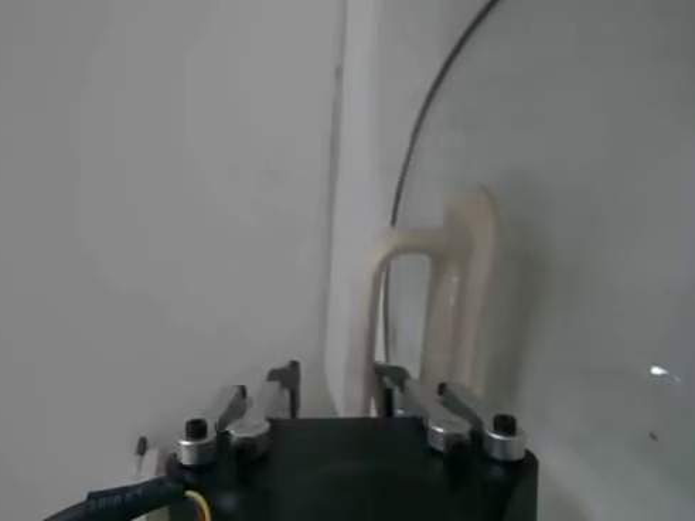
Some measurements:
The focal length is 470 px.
[request] How far from the camera would you say point (115, 446) is (cm)? No need to be exact.
[reply] 54 centimeters
[request] Looking at this photo, what's the depth of point (409, 167) (cm)? No need to be exact.
[reply] 30 centimeters
[request] Could you estimate how much farther point (251, 180) is from the camera than point (357, 53) (cm)? No need to be exact.
[reply] 7 centimeters
[request] i need the depth for point (3, 292)
Measure in cm. No need to be exact.
[reply] 46 centimeters
